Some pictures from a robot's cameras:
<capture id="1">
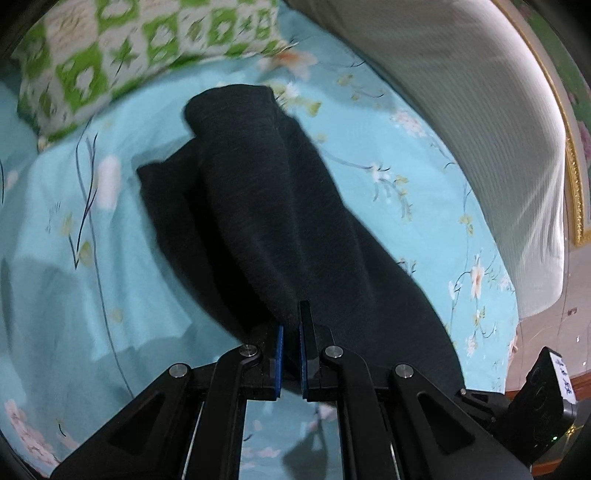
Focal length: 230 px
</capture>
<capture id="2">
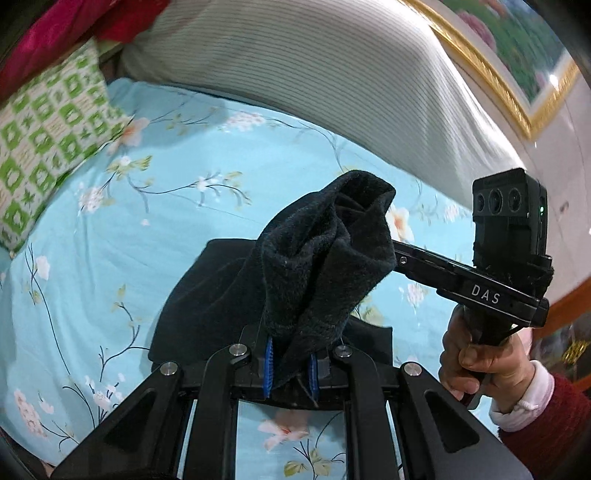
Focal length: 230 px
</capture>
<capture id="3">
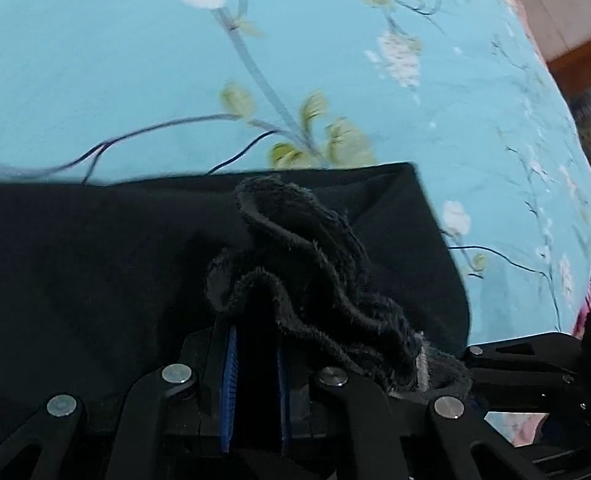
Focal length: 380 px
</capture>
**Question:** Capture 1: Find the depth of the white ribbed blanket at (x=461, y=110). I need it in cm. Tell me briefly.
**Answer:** Maybe 29.2 cm.

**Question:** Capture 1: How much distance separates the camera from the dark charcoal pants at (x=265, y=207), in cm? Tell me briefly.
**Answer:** It's 11.9 cm away.

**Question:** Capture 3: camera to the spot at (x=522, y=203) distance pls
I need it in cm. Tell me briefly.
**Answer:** Estimated at 35.7 cm.

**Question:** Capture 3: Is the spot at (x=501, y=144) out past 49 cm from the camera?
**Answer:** no

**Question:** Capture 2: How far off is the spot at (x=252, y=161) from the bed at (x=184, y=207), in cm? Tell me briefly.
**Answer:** About 14.4 cm.

